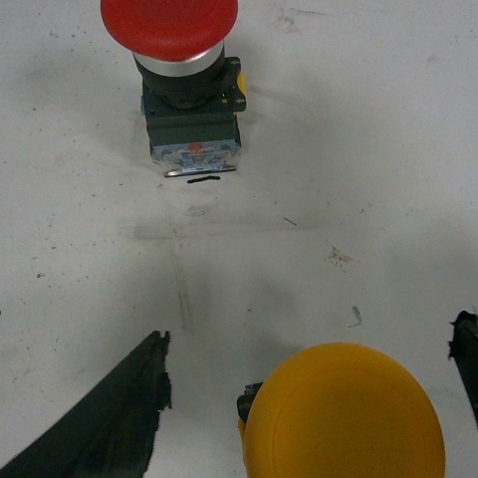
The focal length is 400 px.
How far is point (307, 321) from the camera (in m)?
0.16
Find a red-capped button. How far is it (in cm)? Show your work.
Position in the image: (170, 30)
Edge pixels: (108, 30), (230, 30)
Apparent size = 230 − 108 = 122 px
Physical size ≈ 3.4 cm
Distance from the camera = focal length × physical size ÷ apparent size = 400 × 3.4 ÷ 122 = 11.1 cm
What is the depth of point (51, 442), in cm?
6.5
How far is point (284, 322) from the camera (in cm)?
15.6
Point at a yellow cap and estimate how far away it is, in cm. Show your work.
Position in the image: (341, 412)
Edge pixels: (251, 410), (433, 410)
Apparent size = 433 − 251 = 182 px
Physical size ≈ 3.6 cm
Distance from the camera = focal length × physical size ÷ apparent size = 400 × 3.6 ÷ 182 = 7.9 cm
